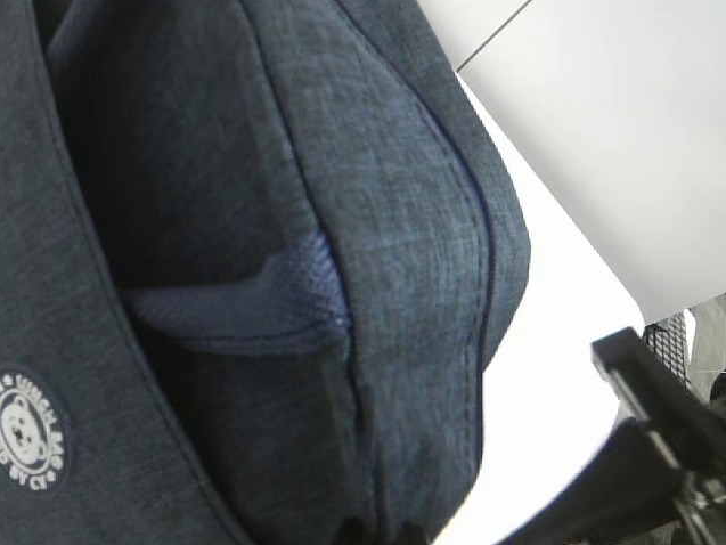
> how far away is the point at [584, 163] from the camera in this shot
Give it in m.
0.636
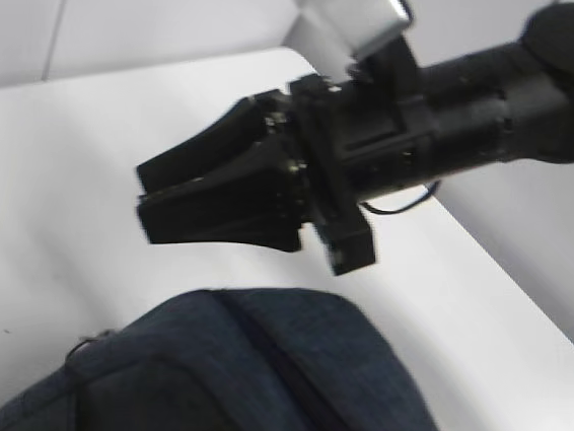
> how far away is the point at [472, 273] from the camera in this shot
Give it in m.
0.590
